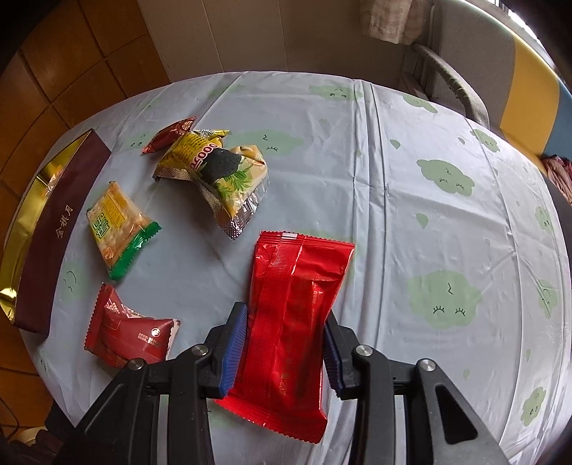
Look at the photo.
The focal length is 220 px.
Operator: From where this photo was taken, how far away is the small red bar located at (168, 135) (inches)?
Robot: 7.4
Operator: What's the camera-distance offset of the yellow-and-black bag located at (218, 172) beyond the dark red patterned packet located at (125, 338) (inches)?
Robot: 1.4
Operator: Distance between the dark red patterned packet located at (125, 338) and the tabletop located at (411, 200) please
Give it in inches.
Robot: 8.8
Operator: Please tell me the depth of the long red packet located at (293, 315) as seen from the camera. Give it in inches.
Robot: 4.0
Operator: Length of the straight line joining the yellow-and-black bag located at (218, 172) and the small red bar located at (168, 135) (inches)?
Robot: 4.7
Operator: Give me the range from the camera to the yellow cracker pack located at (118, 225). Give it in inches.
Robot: 5.5
